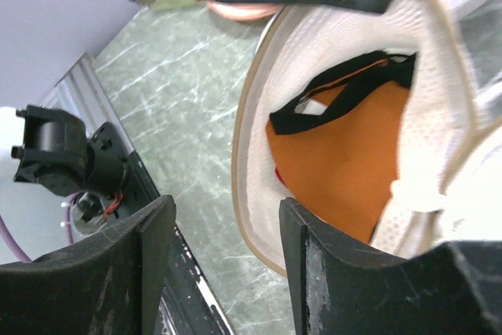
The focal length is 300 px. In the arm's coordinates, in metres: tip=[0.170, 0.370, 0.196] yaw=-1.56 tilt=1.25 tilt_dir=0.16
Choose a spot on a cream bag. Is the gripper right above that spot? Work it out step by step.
Cream bag: at (457, 200)
Where the gripper would land: (312, 241)
Offset right in the image: about 0.108 m
Offset up in the image: about 0.006 m
Image right, in the arm's axes = (cos(yaw), sin(yaw)) = (cos(-1.56), sin(-1.56)) = (0.011, -1.000)
Image up, in the arm's axes = (-sin(yaw), cos(yaw)) = (1.000, 0.011)
Move = offset right * image right + offset up * image up = 0.108 * (0.011, -1.000) + 0.006 * (1.000, 0.011) = (0.007, -0.108) m
New position = tip + move = (0.170, 0.370) + (0.007, -0.108) = (0.177, 0.262) m
Distance to move = sqrt(0.007^2 + (-0.108)^2) = 0.108 m
Lined up (within 0.02 m)? 0.108 >= 0.02, so no
